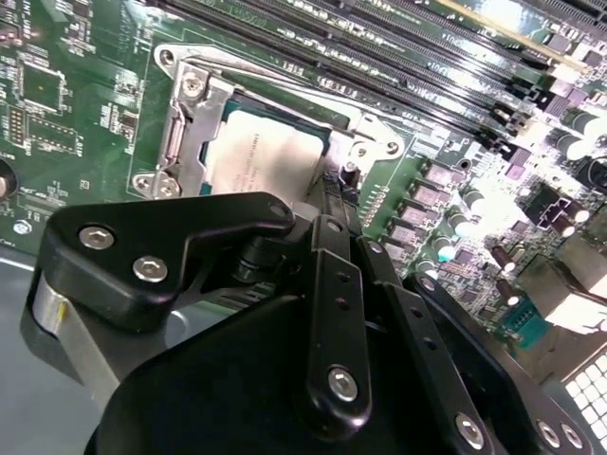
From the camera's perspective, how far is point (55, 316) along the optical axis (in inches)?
2.90

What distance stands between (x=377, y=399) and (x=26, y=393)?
254 millimetres

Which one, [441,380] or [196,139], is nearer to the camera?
[441,380]

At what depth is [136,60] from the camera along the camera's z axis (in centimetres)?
14.1

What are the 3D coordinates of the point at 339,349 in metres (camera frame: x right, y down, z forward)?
(0.007, 0.023, 0.069)

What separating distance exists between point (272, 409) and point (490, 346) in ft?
0.220

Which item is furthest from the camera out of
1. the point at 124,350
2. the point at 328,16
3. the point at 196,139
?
the point at 196,139

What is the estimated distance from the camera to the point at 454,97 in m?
0.142

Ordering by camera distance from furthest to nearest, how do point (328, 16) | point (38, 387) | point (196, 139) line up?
1. point (38, 387)
2. point (196, 139)
3. point (328, 16)

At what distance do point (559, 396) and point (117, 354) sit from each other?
7.66 inches

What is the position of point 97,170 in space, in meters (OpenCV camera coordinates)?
(-0.090, -0.024, 0.165)

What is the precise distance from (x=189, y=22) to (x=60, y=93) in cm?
6.2

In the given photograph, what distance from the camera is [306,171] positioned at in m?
0.154

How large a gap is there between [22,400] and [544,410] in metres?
0.283

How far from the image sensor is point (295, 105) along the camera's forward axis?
0.475ft

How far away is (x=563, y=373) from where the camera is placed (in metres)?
0.174

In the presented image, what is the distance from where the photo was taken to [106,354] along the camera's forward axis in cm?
6.5

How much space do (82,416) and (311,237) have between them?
235 mm

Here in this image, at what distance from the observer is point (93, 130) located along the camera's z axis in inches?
6.12

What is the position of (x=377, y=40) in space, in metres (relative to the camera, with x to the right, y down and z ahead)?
(0.027, -0.066, 0.132)

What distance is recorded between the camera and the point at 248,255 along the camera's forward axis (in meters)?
0.105

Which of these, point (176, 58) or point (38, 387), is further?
point (38, 387)

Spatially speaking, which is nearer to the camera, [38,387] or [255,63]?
[255,63]
